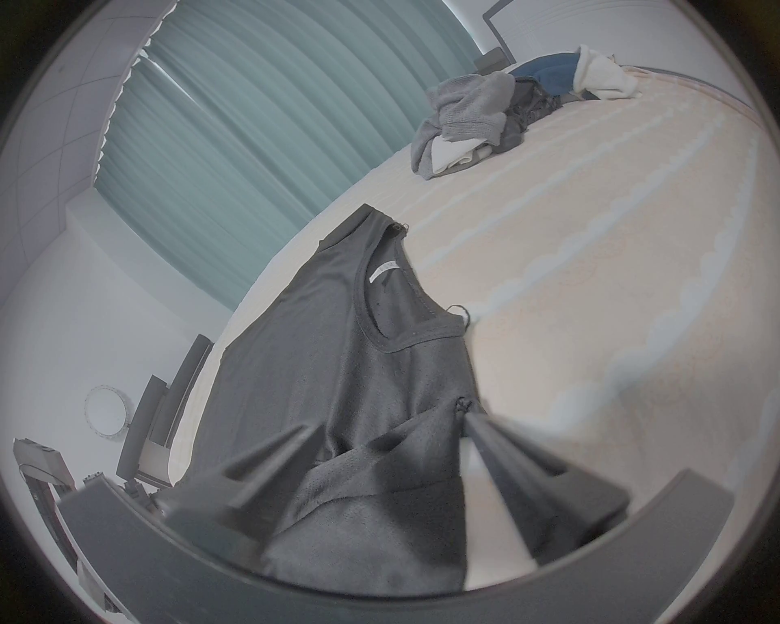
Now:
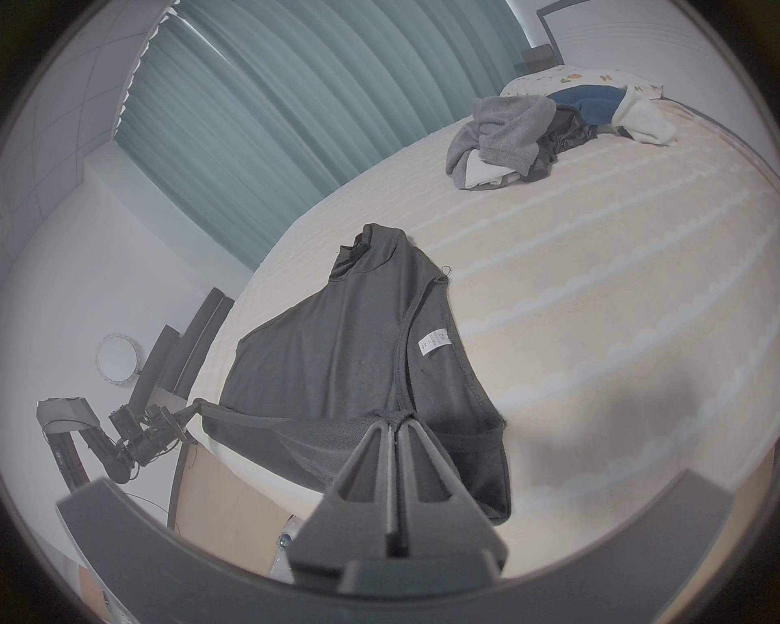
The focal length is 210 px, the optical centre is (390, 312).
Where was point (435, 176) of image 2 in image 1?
[404, 177]
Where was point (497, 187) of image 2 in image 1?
[468, 166]
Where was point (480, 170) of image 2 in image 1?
[447, 150]
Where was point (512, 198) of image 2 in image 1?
[487, 169]
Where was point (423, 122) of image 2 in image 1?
[389, 145]
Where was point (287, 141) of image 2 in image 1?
[259, 178]
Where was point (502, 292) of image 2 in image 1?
[504, 256]
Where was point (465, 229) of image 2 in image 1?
[440, 208]
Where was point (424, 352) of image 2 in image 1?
moved
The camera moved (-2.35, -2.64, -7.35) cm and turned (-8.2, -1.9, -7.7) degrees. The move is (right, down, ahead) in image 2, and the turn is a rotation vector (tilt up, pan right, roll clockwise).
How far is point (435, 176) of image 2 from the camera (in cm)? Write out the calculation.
Match in image 1: (404, 177)
Lens distortion: too large to triangulate
Depth by eye ~ 47.5 cm
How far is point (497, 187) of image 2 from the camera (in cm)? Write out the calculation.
Match in image 1: (468, 166)
Lens distortion: too large to triangulate
Depth by eye ~ 30.5 cm
